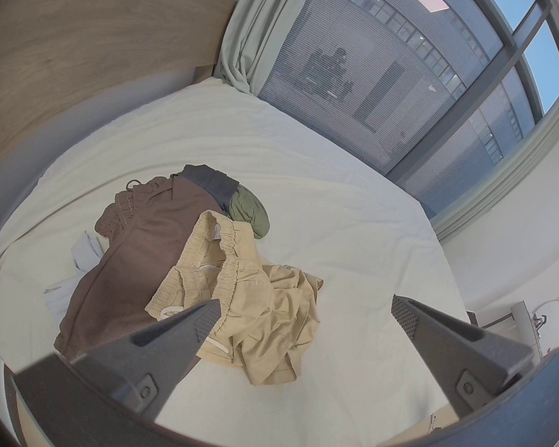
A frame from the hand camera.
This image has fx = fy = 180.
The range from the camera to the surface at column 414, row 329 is 0.066 meters.
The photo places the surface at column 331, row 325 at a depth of 0.394 meters.
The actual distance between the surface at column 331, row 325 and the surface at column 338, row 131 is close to 1.306 meters.
